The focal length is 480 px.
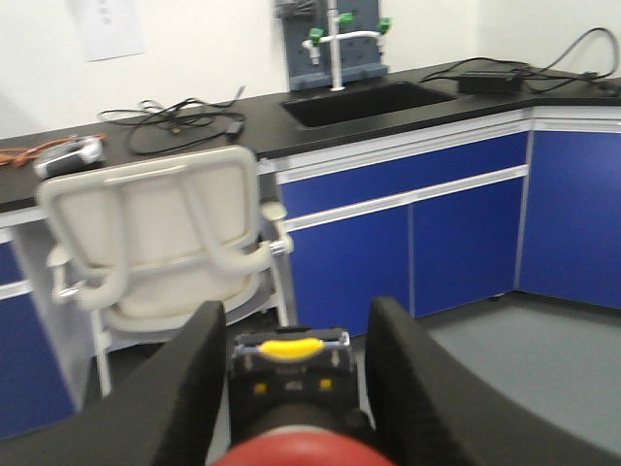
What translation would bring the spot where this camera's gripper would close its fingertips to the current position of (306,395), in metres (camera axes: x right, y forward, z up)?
(0.001, -0.021, -0.008)

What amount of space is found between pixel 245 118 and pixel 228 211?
1.940 feet

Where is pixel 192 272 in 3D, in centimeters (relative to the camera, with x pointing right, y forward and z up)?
(-24.9, 113.4, -14.2)

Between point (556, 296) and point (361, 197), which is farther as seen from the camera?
point (556, 296)

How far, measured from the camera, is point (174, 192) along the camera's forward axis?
0.932 meters

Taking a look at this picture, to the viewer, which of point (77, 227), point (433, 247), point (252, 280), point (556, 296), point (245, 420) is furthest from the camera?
point (556, 296)

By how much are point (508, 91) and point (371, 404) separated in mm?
1563

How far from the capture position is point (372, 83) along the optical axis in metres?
1.795

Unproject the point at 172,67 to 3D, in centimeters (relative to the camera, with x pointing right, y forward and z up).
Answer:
(-42.7, 164.0, 49.4)

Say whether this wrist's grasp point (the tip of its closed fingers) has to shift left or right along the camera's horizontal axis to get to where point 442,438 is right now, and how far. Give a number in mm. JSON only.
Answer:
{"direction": "right", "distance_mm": 21}

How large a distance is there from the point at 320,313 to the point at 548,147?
845 millimetres

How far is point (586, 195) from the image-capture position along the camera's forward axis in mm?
1430

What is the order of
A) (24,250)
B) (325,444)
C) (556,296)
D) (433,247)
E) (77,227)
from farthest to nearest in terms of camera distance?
(556,296) → (433,247) → (24,250) → (77,227) → (325,444)

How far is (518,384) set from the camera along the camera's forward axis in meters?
1.438

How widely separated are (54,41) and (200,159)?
0.923 meters

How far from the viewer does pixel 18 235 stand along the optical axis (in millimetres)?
1215

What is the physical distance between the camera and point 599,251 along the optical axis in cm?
149.6

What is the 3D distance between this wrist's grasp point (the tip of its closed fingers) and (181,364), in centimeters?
3.9

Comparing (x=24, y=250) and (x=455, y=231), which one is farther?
(x=455, y=231)

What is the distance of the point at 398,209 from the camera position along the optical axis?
4.636 feet

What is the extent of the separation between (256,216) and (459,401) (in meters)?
0.966

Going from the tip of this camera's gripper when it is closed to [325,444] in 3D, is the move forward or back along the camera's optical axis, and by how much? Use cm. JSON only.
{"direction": "back", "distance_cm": 4.5}

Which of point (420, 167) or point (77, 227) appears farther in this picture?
point (420, 167)

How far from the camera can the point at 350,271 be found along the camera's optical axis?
1.446m

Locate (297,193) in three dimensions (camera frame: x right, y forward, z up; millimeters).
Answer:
(-1, 1273, 50)

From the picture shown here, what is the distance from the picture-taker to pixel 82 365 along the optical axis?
1514 mm

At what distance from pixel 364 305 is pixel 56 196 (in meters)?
0.940
